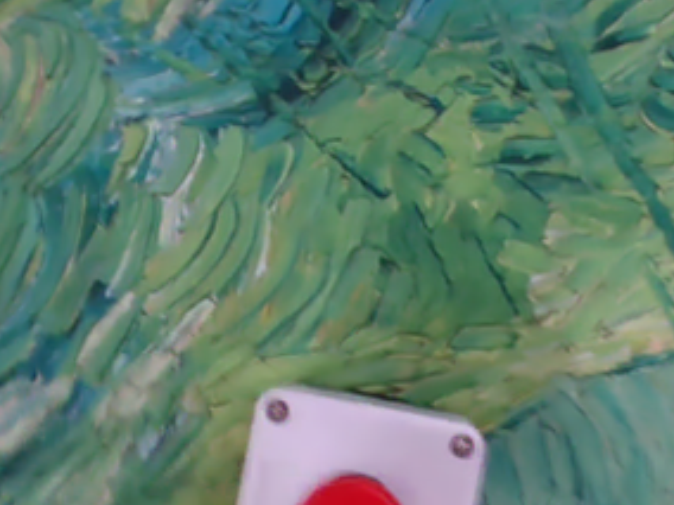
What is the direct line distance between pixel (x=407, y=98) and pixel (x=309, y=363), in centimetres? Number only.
10.6
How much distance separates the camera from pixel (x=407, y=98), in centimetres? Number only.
40.4
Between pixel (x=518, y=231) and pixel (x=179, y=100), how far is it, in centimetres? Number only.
13.7
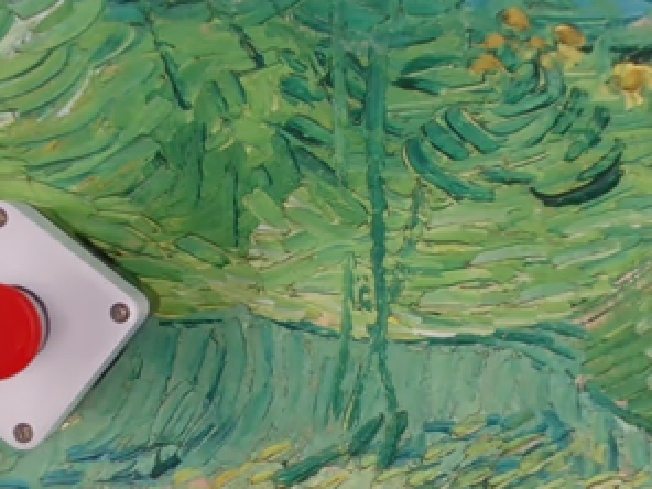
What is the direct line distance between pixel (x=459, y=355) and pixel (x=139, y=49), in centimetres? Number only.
19.9
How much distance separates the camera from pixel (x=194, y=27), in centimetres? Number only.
44.6
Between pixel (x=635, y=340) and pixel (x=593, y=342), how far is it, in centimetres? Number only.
1.9
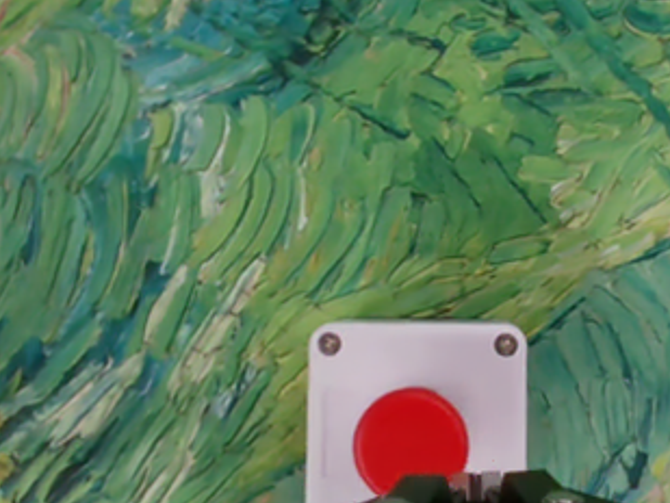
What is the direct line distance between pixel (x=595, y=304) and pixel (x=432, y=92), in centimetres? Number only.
10.7
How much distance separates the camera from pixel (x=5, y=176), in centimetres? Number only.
41.8
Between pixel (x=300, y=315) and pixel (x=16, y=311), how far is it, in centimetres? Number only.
11.3
